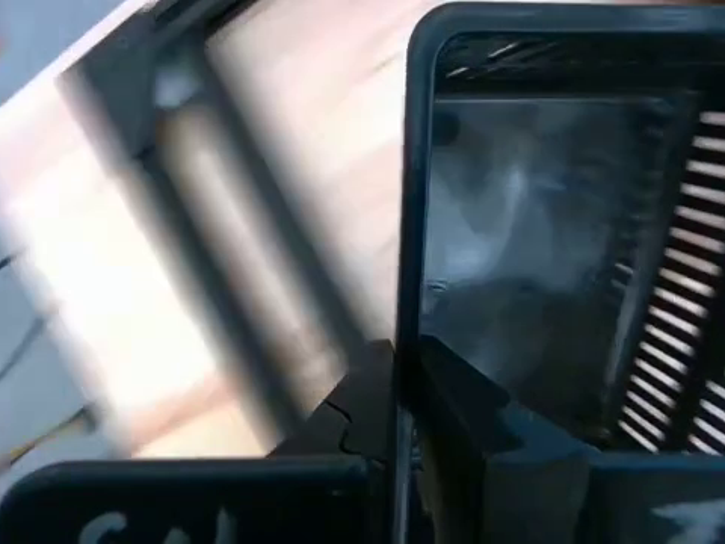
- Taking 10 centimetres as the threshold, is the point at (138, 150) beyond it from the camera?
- Yes
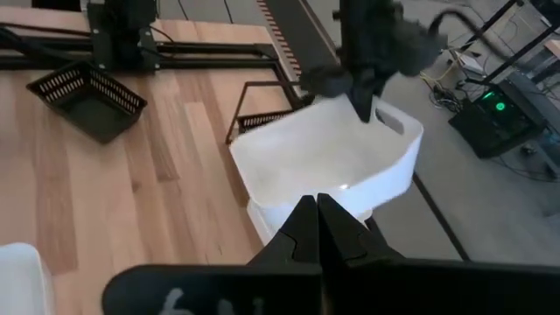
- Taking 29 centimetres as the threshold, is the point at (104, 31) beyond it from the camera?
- Yes
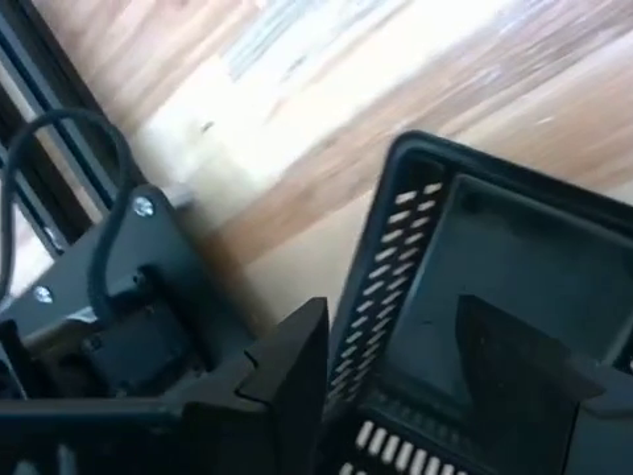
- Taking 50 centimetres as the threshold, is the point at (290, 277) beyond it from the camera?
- No
